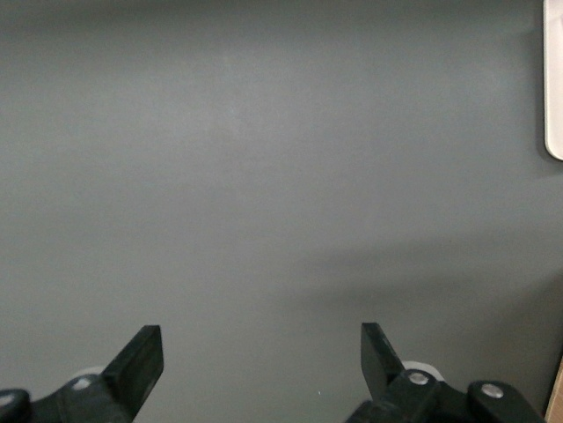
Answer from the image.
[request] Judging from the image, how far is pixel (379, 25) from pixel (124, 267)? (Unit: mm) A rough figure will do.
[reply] The segment joining pixel (379, 25) and pixel (124, 267) has a length of 570 mm.
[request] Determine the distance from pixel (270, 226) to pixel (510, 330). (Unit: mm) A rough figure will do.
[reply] Straight-line distance, pixel (270, 226) to pixel (510, 330): 442 mm.
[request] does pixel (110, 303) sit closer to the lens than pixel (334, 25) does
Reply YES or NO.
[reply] NO.
